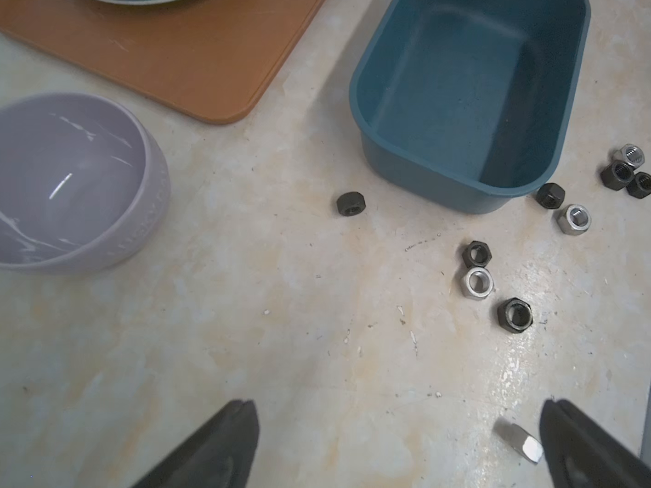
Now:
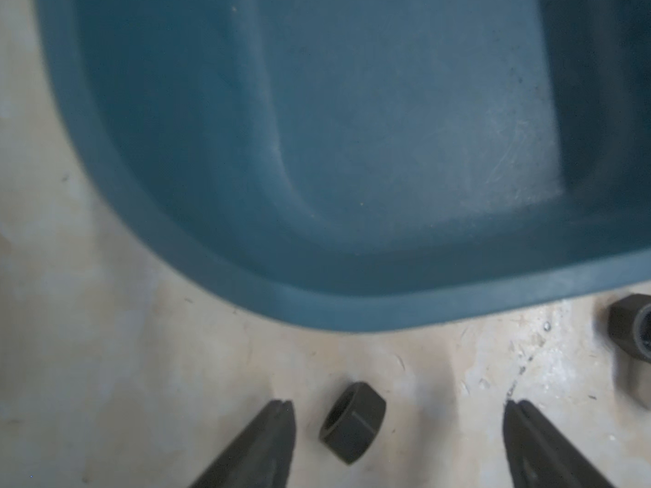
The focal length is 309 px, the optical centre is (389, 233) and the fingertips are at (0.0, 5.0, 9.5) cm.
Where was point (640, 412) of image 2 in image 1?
[460, 295]
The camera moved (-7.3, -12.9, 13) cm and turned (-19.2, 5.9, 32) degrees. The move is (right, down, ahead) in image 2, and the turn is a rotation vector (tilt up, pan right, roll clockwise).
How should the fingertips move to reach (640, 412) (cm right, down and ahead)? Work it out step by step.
Match in image 1: (460, 295)
Lens distortion: small
With the camera's turn undone = (460, 295) rotated by (19.2, -5.9, -32) degrees = (422, 157)
Disparity in y = 157 - 412 = -255 px
Pixels from centre = 157 - 233 = -76 px
Depth = (focal length * move down - pixels from centre * move ahead) / disparity = (309 * (-12.9) - (-76) * 13) / (-255) = (-3986.1 - (-988)) / (-255) = -2998.1 / (-255) = 11.8 cm
Right of the camera ~ 9.6 cm
Down from the camera ~ 6.4 cm
Offset = (right, down, depth) - fingertips = (9.6, 6.4, 11.8) - (0.0, 5.0, 9.5) = (9.6, 1.4, 2.3) cm
Is that point where the fingertips would close? no
